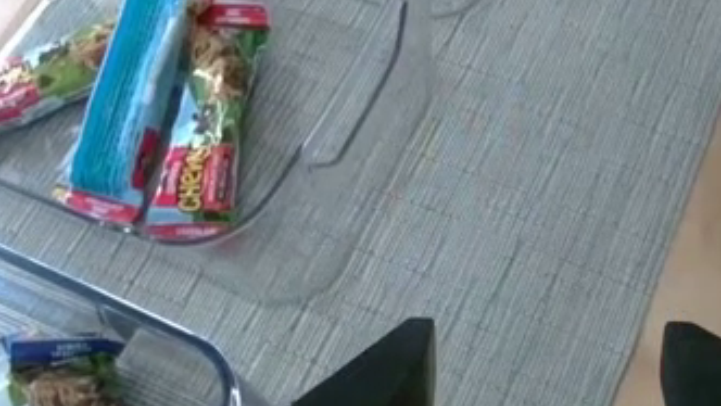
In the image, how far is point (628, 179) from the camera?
1.065ft

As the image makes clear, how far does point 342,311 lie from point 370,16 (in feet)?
0.549

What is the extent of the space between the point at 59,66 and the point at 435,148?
0.642 ft

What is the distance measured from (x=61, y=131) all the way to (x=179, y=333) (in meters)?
0.135

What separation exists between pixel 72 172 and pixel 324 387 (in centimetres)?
30.7

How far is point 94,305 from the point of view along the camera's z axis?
352 millimetres

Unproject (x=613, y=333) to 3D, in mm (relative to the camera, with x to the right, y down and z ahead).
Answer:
(112, 58, 295)

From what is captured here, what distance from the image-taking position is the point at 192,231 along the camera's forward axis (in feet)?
1.129

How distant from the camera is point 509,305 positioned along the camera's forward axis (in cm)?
31.1

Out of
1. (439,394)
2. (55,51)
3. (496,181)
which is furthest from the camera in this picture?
(55,51)

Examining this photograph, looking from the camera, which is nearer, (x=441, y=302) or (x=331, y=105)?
(x=441, y=302)

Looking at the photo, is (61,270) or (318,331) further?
(61,270)

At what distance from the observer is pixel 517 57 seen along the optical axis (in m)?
0.366

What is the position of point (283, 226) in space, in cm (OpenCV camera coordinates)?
(-3.5, 1.2, 35.0)

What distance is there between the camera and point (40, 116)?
405 mm

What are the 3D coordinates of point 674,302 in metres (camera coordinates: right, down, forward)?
(0.140, 0.045, 0.295)

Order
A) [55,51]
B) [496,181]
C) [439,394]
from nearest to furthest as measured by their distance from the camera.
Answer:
[439,394] < [496,181] < [55,51]

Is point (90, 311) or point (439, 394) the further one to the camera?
point (90, 311)

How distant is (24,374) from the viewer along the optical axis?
0.315 m

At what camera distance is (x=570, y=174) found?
0.332 meters

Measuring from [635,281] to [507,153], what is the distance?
8.9 centimetres

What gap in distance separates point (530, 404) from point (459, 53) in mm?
187

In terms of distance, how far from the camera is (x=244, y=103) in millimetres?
371
